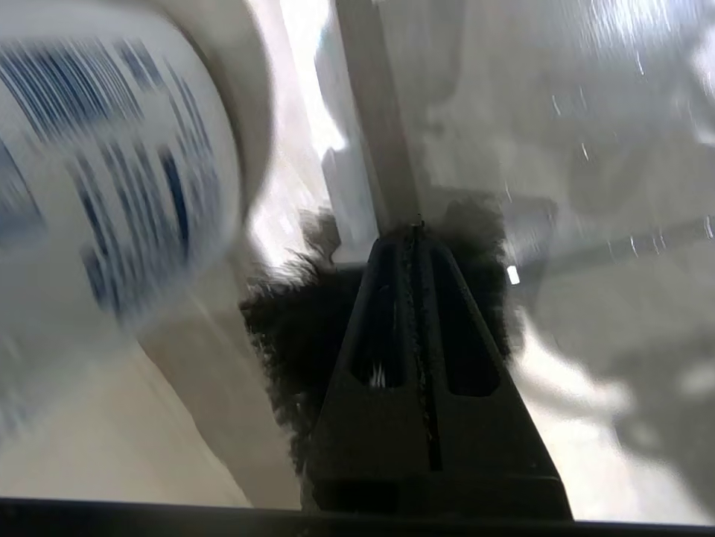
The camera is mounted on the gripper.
Tell me which of the spot at pixel (82,476) and the spot at pixel (375,77) sits nearer to the lens. Tell me briefly. The spot at pixel (375,77).
Depth to the spot at pixel (298,115), please. Tell me briefly. About 0.169m.
Check which of the spot at pixel (286,275) and the spot at pixel (593,83) is farther from the camera. Tell me briefly. Farther: the spot at pixel (286,275)
Which is farther out, the spot at pixel (643,405) or the spot at pixel (215,333)? Tell me briefly. Probably the spot at pixel (215,333).
Taking depth into account, what's the distance between the spot at pixel (375,77) and the spot at pixel (643,405)? Tell me briefly. About 0.160m.
